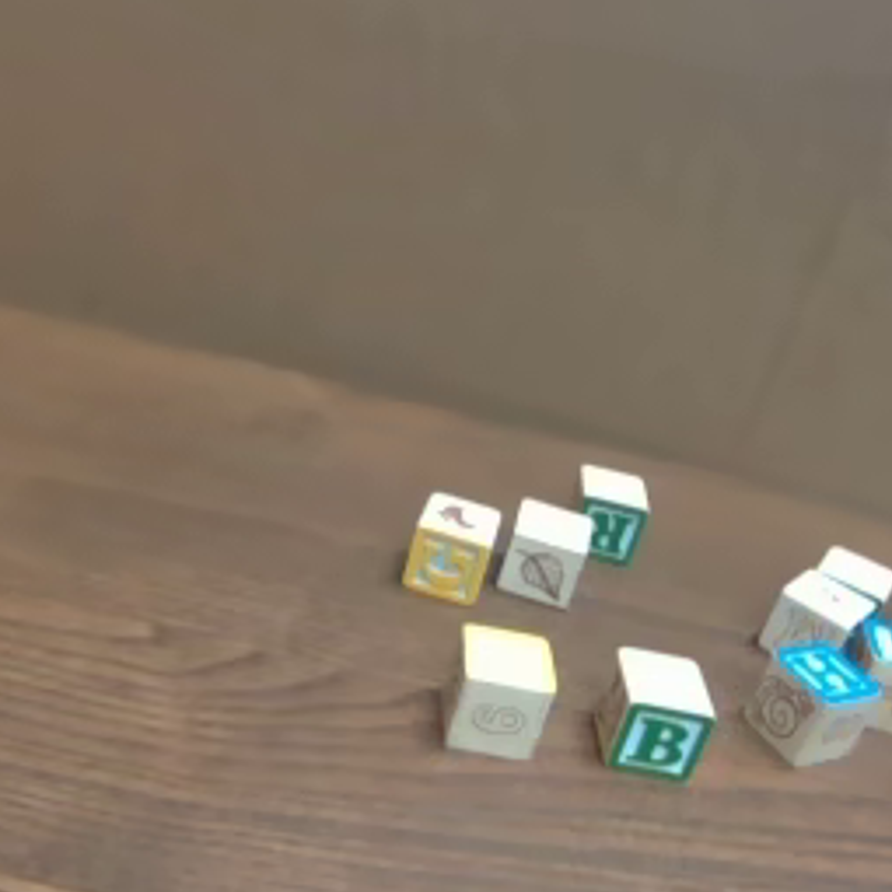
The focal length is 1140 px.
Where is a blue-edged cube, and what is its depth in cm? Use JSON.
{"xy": [809, 708], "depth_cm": 40.7}
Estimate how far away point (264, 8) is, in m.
0.569
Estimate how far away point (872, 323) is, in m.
0.590
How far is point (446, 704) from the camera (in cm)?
39.2
